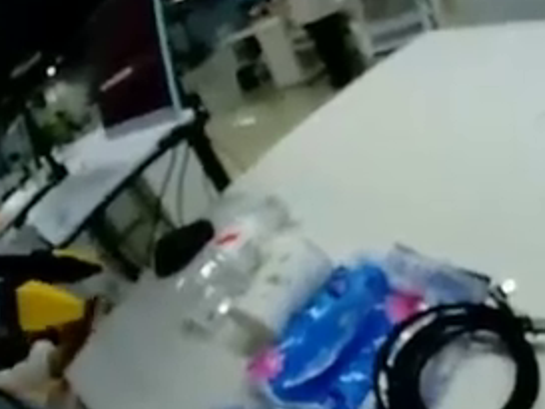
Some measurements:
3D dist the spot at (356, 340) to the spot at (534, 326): 121mm
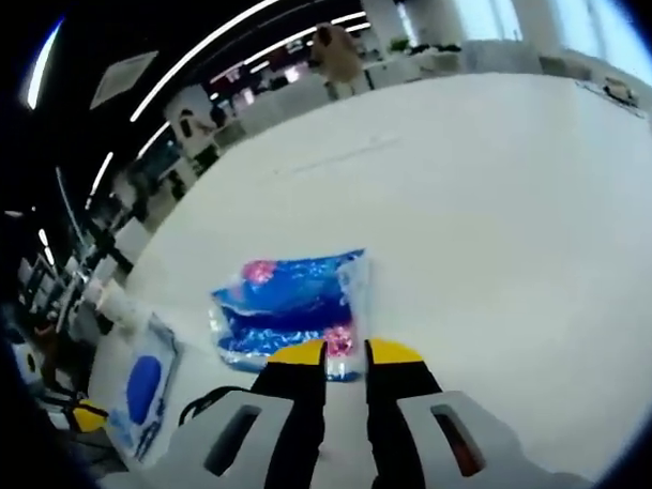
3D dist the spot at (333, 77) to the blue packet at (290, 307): 2815mm
